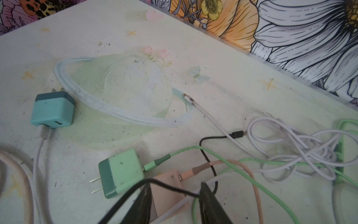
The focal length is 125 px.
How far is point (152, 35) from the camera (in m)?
0.307
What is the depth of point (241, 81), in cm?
25.8
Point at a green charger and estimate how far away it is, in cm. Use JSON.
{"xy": [122, 173], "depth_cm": 14.7}
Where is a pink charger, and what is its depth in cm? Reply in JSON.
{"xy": [167, 191], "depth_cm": 14.1}
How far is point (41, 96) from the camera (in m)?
0.184
